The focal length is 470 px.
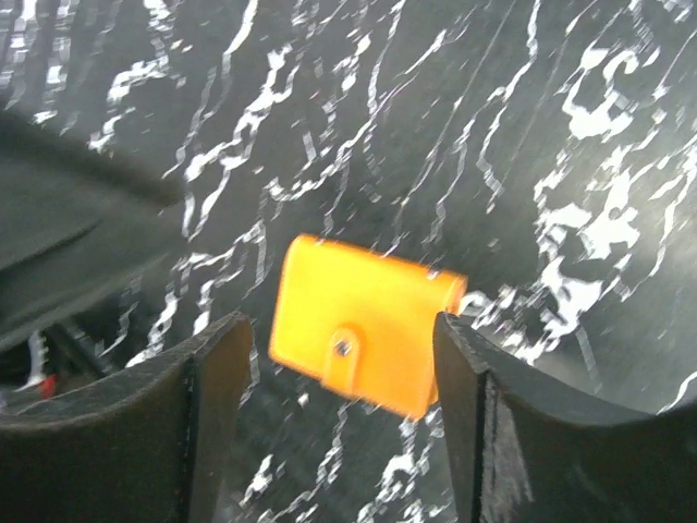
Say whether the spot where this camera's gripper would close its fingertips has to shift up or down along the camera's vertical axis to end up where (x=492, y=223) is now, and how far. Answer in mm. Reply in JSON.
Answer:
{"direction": "up", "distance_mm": 39}

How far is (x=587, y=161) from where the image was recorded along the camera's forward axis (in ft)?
0.72

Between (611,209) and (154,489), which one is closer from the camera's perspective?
(154,489)

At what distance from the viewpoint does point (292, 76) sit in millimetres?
299

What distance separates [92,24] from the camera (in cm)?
39.2

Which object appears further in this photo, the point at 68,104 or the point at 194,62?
the point at 68,104

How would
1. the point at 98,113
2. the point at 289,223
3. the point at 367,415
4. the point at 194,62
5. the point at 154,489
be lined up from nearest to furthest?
the point at 154,489 < the point at 367,415 < the point at 289,223 < the point at 194,62 < the point at 98,113

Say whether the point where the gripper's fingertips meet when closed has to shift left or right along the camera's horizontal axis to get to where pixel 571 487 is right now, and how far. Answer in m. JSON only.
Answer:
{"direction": "right", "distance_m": 0.029}

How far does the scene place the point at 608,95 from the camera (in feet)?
0.71

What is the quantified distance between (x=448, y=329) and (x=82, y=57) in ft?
1.38

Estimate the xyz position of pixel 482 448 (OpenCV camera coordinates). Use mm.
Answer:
(24, 33, 82)

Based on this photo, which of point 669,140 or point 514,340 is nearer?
point 669,140

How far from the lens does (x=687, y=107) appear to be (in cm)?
20.1

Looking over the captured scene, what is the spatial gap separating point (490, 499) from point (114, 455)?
59 mm

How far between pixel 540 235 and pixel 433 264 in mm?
57

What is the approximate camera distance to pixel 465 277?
0.25 metres

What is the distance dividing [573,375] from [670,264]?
0.222ft

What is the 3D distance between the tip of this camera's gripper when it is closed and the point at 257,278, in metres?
0.18

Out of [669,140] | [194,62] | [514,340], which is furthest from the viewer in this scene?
[194,62]

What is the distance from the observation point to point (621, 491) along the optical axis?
4.5cm

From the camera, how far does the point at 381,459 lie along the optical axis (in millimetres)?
278

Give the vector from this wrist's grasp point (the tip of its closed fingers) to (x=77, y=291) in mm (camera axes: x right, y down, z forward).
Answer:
(-90, -9, 15)

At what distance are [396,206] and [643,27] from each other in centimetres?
14.2

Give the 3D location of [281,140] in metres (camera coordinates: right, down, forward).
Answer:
(-0.043, -0.078, 0.305)

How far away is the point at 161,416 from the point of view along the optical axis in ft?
0.26

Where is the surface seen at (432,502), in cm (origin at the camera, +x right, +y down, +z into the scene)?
(4.8, 13.6, 26.3)

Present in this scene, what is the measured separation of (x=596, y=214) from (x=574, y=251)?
0.065 feet
